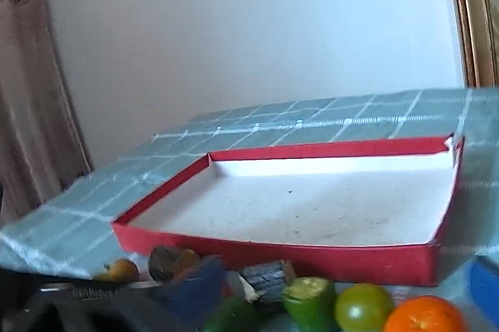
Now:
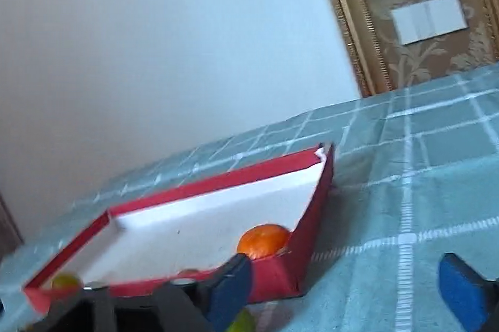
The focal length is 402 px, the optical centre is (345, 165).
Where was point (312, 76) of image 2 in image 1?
[419, 53]
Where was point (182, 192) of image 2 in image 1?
[296, 152]
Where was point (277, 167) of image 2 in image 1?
[400, 147]
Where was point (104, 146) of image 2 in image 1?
[195, 82]
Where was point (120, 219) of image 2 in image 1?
[221, 165]
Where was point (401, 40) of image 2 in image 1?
out of view
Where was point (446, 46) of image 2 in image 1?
out of view
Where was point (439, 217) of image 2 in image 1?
out of view
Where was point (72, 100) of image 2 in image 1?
[168, 32]
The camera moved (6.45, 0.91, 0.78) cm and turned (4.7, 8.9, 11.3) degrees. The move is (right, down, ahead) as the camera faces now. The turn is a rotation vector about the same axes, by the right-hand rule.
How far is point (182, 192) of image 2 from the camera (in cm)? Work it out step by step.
Same point in image 1: (296, 152)
Lens distortion: too large to triangulate
Depth by eye ≈ 44.7 cm
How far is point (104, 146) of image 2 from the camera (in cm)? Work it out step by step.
Same point in image 1: (195, 82)
Lens distortion: too large to triangulate
Depth by eye ≈ 98.5 cm
